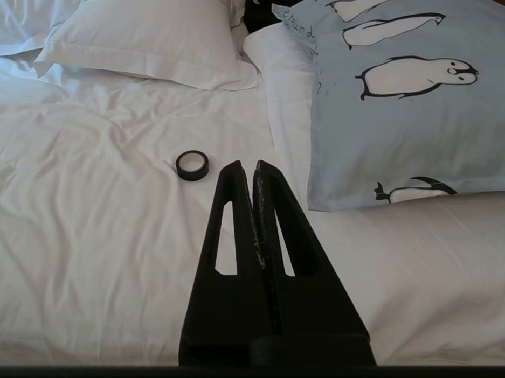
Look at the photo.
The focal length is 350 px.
Operator: Need depth of the small black tape roll seen at [191, 156] from the camera. Tell me briefly.
Robot: Roughly 0.595 meters from the viewpoint.
Operator: Need depth of the penguin pillow seen at [442, 91] from the camera. Tell me briefly.
Robot: Roughly 0.368 meters from the viewpoint.
Operator: is the small black tape roll seen at [191, 156] thinner than 0.03 meters across
Robot: no
